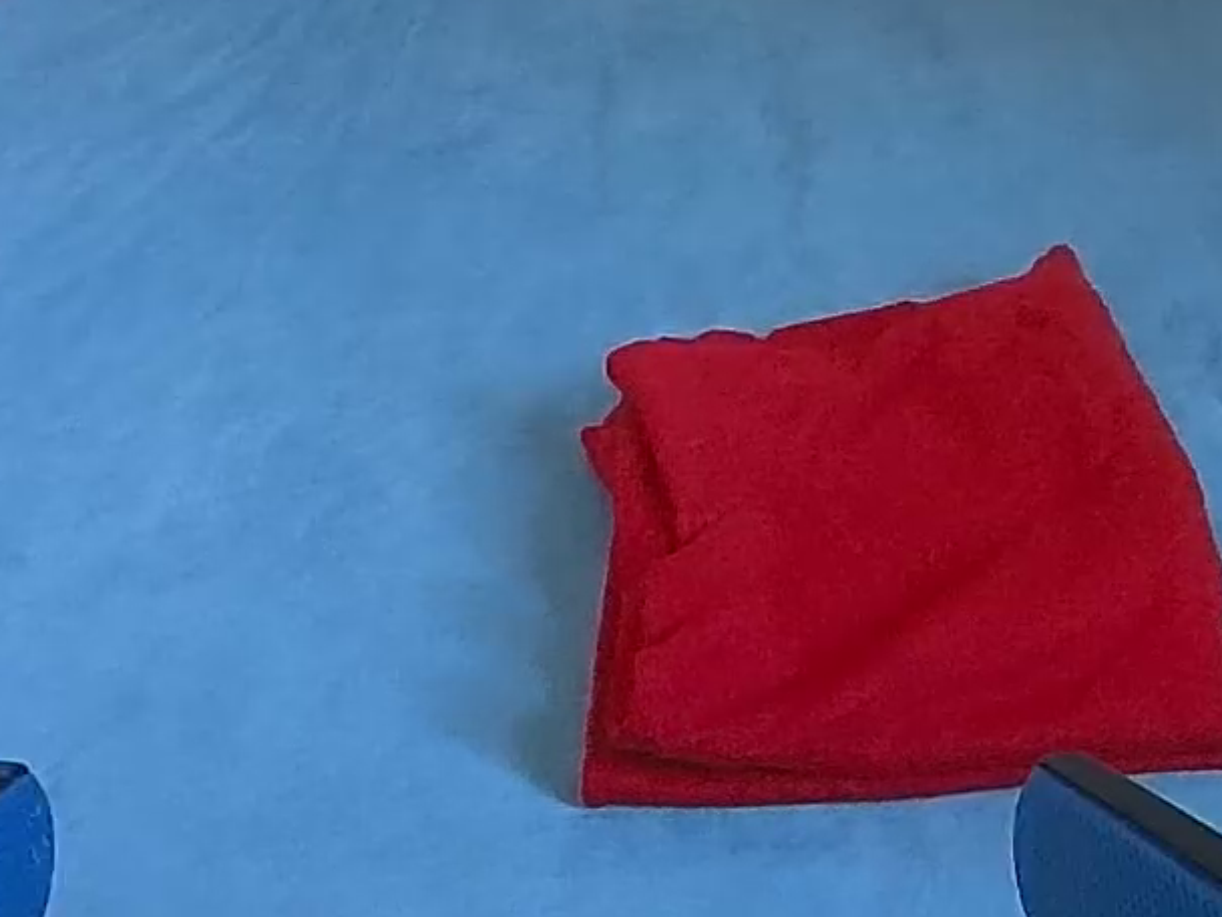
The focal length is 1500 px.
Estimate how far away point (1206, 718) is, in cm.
42.6
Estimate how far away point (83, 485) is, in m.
0.641
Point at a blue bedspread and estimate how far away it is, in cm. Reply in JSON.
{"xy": [129, 429], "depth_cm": 67.3}
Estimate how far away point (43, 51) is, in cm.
111.7
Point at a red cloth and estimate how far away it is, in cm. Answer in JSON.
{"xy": [911, 547], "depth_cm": 51.9}
